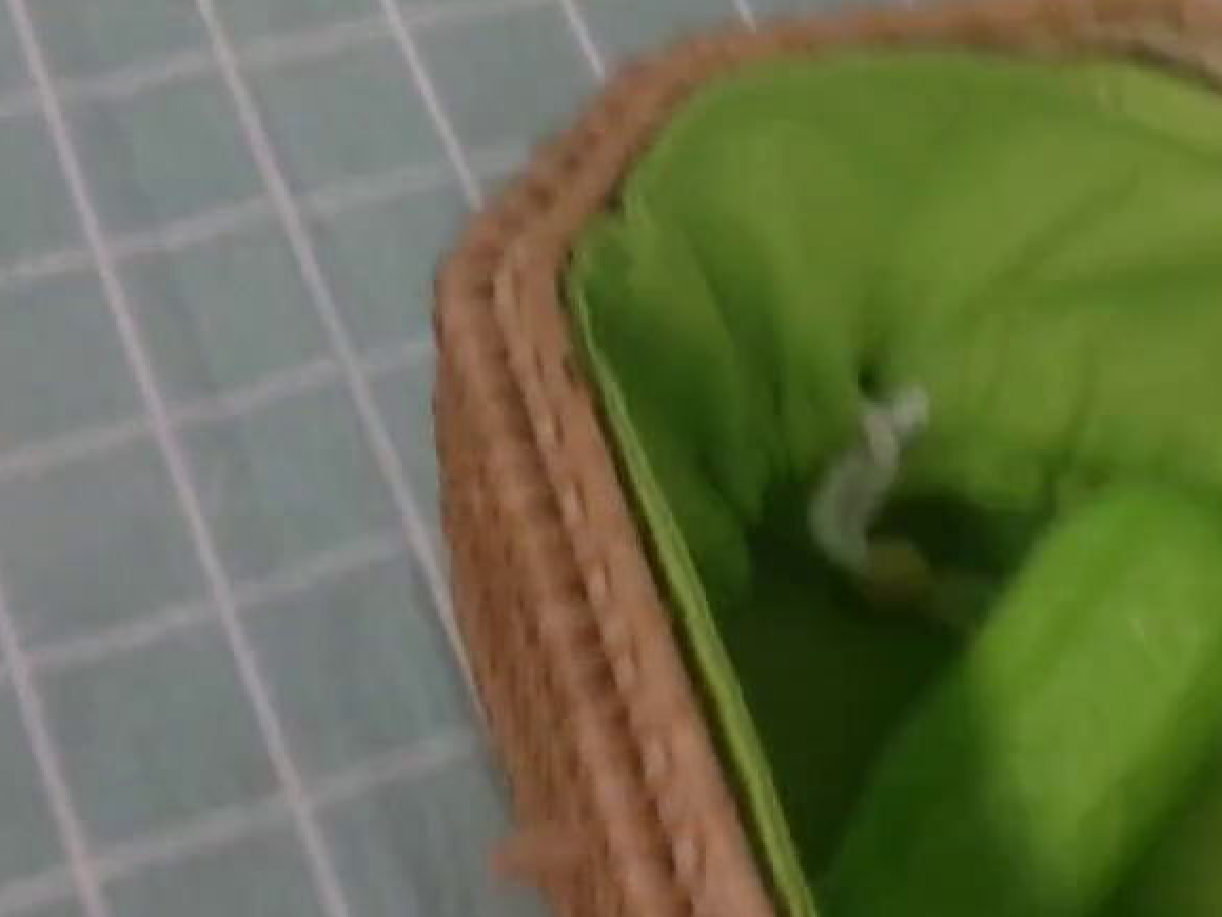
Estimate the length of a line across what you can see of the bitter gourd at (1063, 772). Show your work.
True span ≈ 4.7 cm
Edges: (940, 684), (1154, 837)
Span in the image = √((1154 − 940)² + (837 − 684)²) = 263 px
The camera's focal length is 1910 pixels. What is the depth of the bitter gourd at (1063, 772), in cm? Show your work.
Depth = focal length × true span / span in the image = 1910 × 4.7 / 263 = 34.1 cm
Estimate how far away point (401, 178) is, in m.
0.442
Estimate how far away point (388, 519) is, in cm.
40.2
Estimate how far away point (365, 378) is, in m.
0.416
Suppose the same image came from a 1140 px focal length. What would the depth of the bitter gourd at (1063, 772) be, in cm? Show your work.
Depth = focal length × true span / span in the image = 1140 × 4.7 / 263 = 20.4 cm
